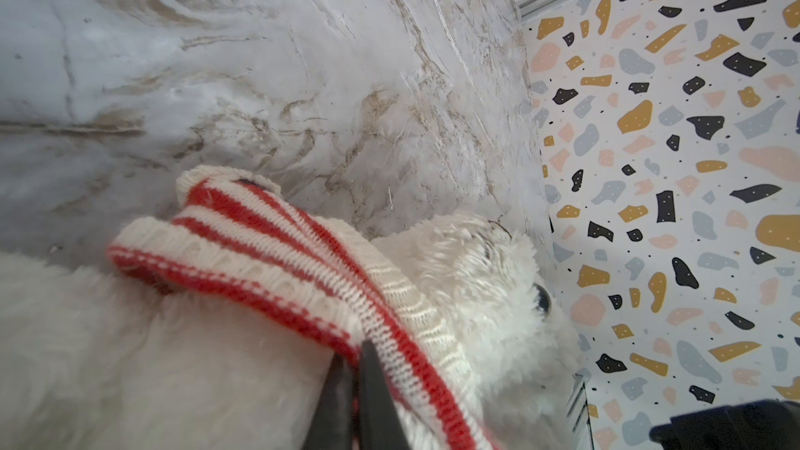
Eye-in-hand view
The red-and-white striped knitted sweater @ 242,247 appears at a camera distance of 10.2 cm.
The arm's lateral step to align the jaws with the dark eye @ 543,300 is 9.1 cm to the right.
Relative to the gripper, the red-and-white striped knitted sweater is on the left.
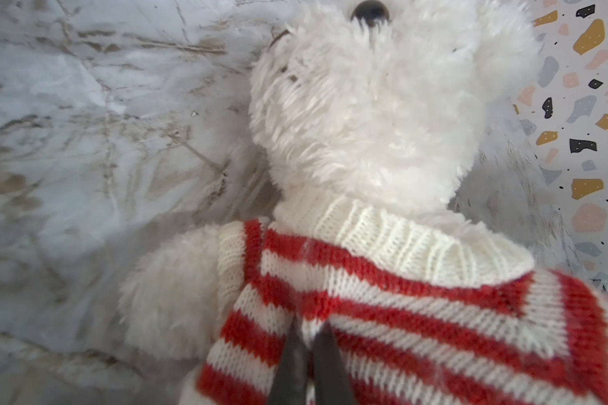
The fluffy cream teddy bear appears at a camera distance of 7.6 cm.
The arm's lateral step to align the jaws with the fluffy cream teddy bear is 4.2 cm to the right.
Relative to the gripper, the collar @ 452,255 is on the right.
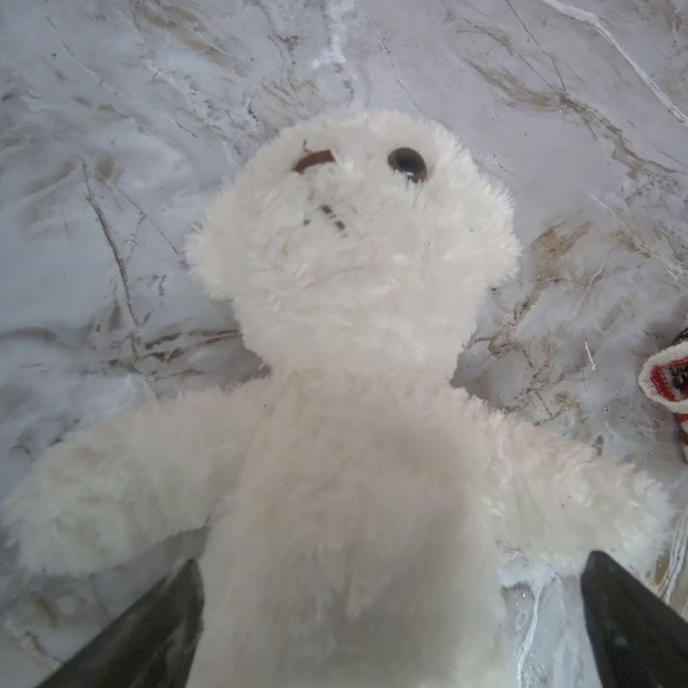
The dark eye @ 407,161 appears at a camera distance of 13.8 cm.
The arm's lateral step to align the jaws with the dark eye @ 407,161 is 0.8 cm to the right.
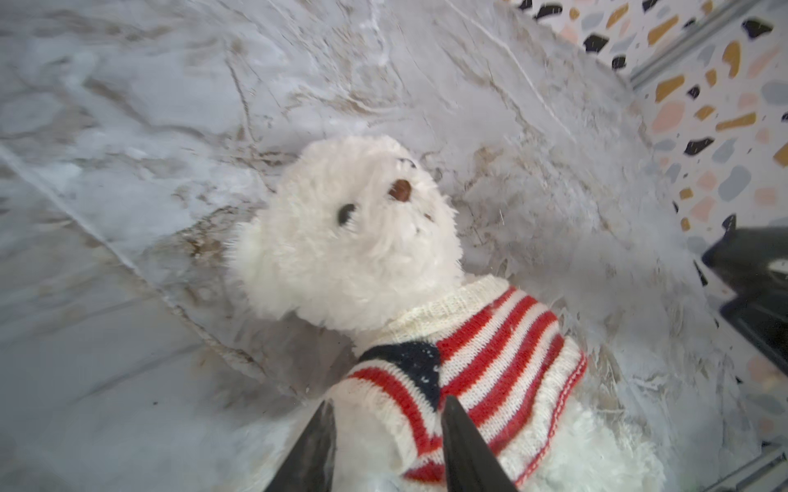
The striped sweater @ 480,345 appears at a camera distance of 15.0 cm.
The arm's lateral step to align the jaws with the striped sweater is 5.1 cm to the right.
